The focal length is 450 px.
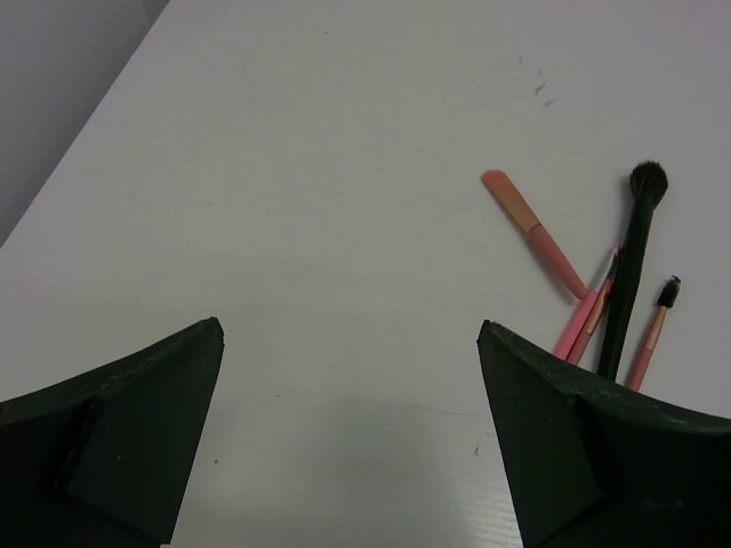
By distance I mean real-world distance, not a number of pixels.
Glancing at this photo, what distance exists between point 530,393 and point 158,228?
0.263 meters

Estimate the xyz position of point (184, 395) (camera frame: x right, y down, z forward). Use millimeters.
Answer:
(-50, 33, 121)

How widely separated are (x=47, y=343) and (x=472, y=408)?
0.775ft

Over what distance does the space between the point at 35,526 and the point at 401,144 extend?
11.55 inches

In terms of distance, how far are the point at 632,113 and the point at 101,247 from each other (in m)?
0.381

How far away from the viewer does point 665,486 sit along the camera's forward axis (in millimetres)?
58

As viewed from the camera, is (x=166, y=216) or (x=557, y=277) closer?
(x=557, y=277)

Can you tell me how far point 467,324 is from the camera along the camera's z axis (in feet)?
0.795

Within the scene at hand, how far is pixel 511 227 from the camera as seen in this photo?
276 mm

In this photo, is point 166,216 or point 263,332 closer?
point 263,332

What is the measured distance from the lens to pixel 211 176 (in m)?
0.313

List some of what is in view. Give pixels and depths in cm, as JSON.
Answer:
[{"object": "brush", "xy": [634, 257], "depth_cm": 25.2}]

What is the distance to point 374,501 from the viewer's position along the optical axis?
0.652 feet

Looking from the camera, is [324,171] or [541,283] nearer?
[541,283]

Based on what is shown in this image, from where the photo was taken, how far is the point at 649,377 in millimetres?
221

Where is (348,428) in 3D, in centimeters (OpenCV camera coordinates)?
(-1.0, 7.5, 21.7)

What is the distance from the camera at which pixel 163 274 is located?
0.271m

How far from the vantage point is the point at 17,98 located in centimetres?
39.5
